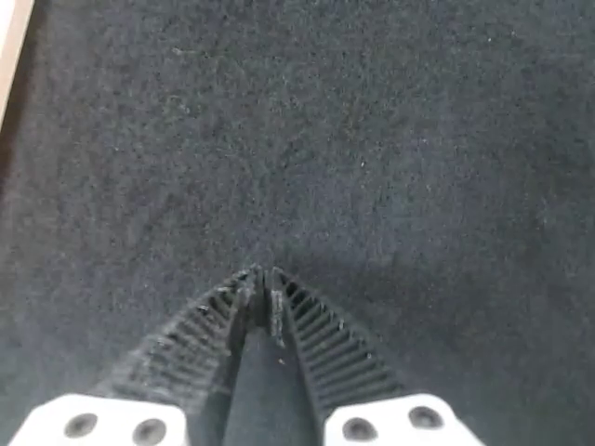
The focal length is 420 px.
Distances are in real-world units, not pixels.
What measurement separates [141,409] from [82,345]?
0.237ft

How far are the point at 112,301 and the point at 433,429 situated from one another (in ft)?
0.34

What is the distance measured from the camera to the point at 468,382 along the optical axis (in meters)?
0.14

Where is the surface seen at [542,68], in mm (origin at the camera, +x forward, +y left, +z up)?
(153, -90, 54)

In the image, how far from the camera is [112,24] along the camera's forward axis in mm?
143

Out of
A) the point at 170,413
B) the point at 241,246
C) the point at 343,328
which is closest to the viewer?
the point at 170,413

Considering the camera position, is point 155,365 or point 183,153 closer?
point 155,365

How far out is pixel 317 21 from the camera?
0.14m

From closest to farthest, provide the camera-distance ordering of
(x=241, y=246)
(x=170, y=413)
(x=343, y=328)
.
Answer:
1. (x=170, y=413)
2. (x=343, y=328)
3. (x=241, y=246)

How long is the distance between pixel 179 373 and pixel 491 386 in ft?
0.36

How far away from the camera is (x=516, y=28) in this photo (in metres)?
0.15

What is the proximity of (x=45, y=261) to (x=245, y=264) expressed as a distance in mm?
63

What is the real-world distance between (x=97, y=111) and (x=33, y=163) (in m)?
0.03

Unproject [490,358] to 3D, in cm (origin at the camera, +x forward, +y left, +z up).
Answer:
(14.2, -6.7, -4.7)

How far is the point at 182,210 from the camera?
0.14 metres

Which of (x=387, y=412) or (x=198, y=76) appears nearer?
(x=387, y=412)

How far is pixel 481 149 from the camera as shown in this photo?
0.15 meters

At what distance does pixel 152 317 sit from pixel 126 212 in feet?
0.11

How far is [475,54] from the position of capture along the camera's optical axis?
153 millimetres

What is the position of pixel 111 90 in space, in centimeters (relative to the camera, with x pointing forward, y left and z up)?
(13.9, 5.9, 4.1)

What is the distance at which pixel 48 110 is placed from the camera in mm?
140

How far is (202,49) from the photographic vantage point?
0.14m

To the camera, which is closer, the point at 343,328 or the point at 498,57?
the point at 343,328
